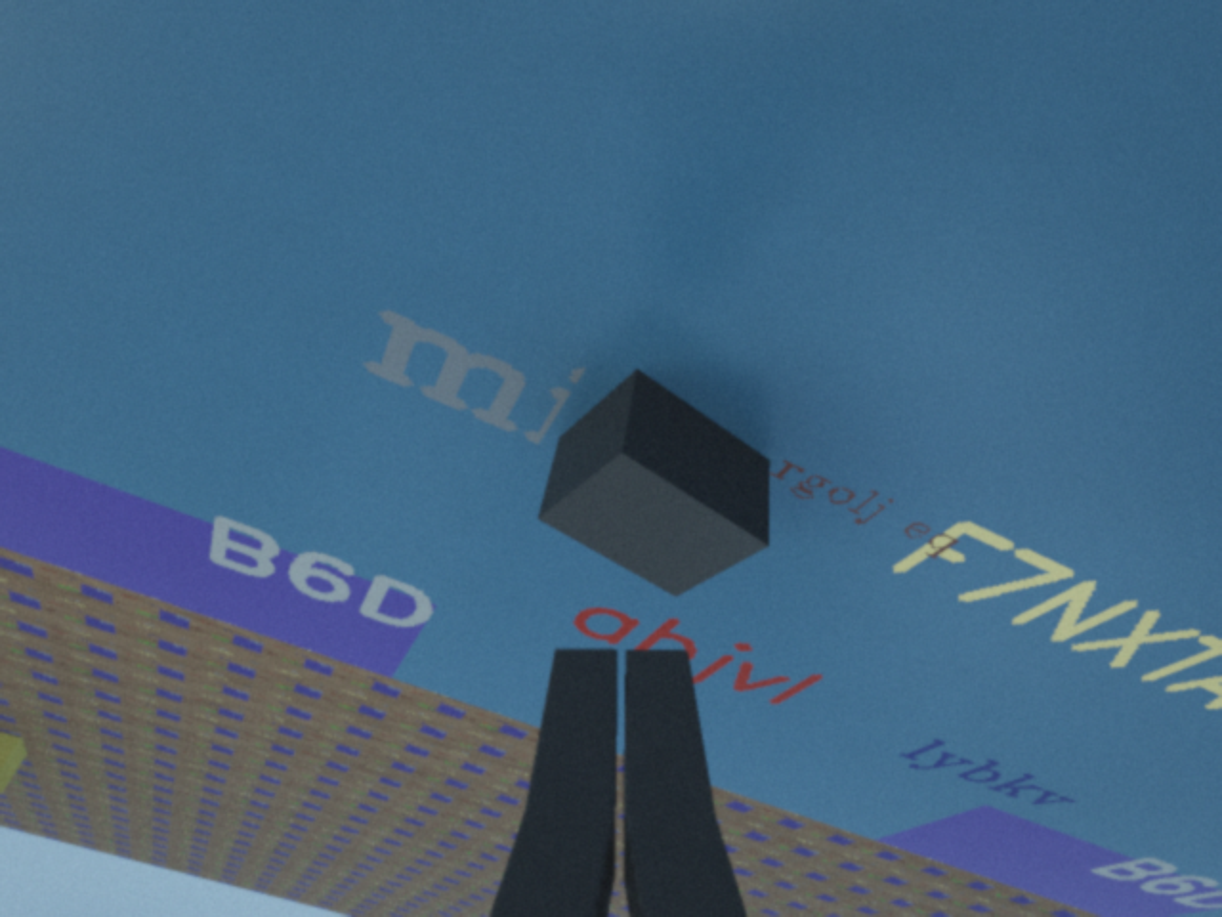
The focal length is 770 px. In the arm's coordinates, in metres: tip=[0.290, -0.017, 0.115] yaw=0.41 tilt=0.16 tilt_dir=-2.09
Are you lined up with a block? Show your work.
Block: pixel (657, 488)
Spot straight below the gripper: (647, 505)
Error right in the image ≈ 0.002 m
Error up in the image ≈ 0.005 m
Image right, in the arm's axes = (cos(yaw), sin(yaw)) = (cos(0.41), sin(0.41)) = (0.917, 0.399)
Image up, in the arm's axes = (-sin(yaw), cos(yaw)) = (-0.399, 0.917)
Move = error right × image right + error up × image up = 0.002 × (0.917, 0.399) + 0.005 × (-0.399, 0.917) = (0.000, 0.005) m
Goal = tip + move = (0.290, -0.017) + (0.000, 0.005) = (0.290, -0.012) m
Length of the move = √(0.000² + 0.005²) = 0.005 m
Lined up (within 0.02 m)? 0.005 < 0.02, so yes
